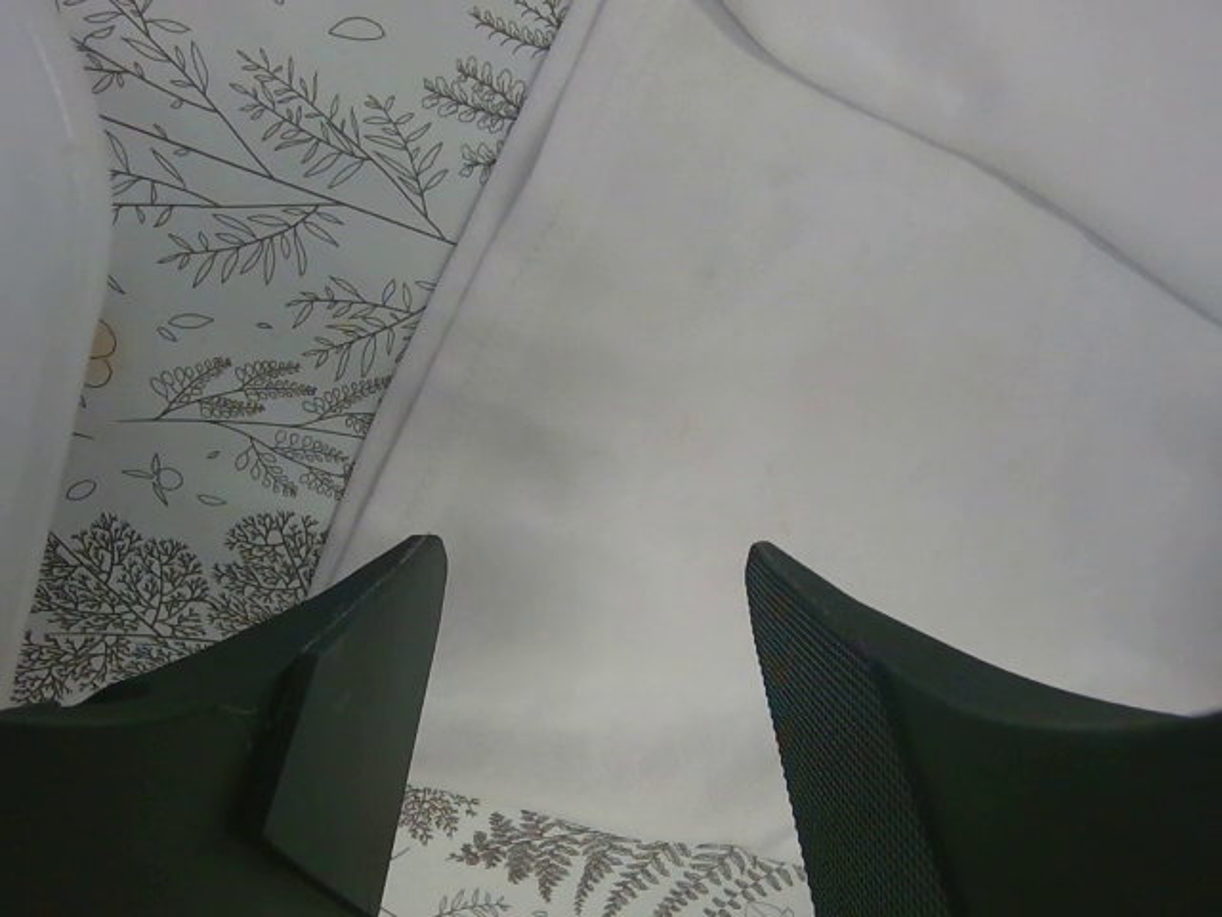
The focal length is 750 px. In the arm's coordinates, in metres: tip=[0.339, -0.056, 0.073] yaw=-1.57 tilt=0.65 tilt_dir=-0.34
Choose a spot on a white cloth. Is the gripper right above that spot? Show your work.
White cloth: at (753, 316)
Spot straight below the gripper: (539, 477)
Offset right in the image ≈ 0.059 m
Offset up in the image ≈ 0.043 m
Image right, in the arm's axes = (cos(yaw), sin(yaw)) = (cos(-1.57), sin(-1.57)) = (0.001, -1.000)
Image up, in the arm's axes = (-sin(yaw), cos(yaw)) = (1.000, 0.001)
Move = offset right × image right + offset up × image up = 0.059 × (0.001, -1.000) + 0.043 × (1.000, 0.001) = (0.043, -0.059) m
New position = tip + move = (0.339, -0.056) + (0.043, -0.059) = (0.382, -0.115) m
Distance to move = √(0.043² + (-0.059)²) = 0.073 m
Lined up (within 0.02 m)? 0.073 ≥ 0.02, so no
